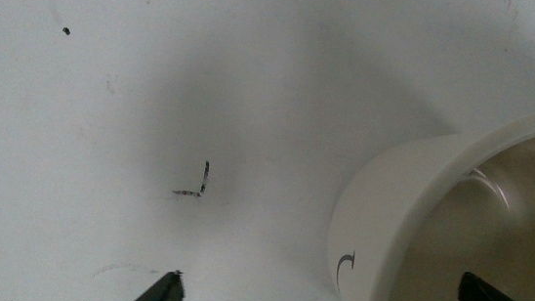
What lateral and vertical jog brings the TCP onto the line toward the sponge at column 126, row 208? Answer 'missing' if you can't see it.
missing

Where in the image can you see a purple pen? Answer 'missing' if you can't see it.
missing

Is the mug at column 394, row 240 within a radius of 0.5 inches around the gripper fingertips? Return a boolean. Answer 'missing' if you can't see it.
false

